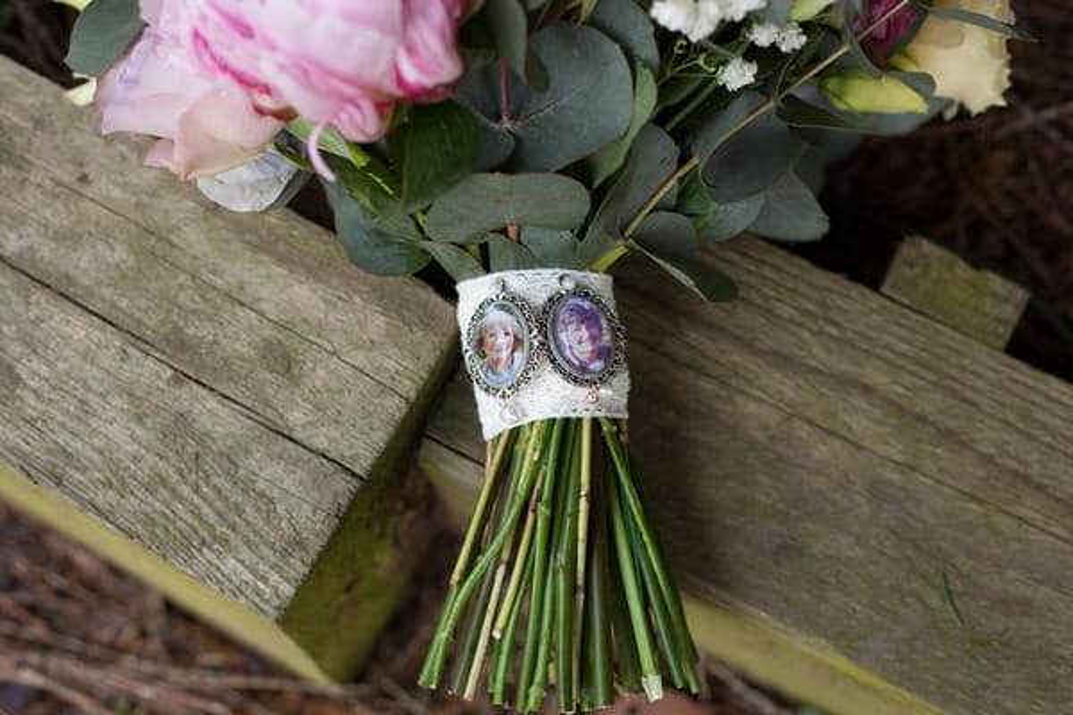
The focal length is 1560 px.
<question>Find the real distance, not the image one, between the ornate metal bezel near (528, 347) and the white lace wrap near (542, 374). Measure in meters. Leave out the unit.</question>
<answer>0.010</answer>
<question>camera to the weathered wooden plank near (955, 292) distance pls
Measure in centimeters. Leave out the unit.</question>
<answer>53.4</answer>
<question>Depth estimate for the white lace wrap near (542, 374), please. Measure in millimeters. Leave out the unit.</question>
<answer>452</answer>
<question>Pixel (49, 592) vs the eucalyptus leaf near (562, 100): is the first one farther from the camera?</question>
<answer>Yes.</answer>
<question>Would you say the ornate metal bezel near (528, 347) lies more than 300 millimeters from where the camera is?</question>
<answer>Yes.</answer>
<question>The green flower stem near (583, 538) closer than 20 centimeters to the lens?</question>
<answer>No.</answer>
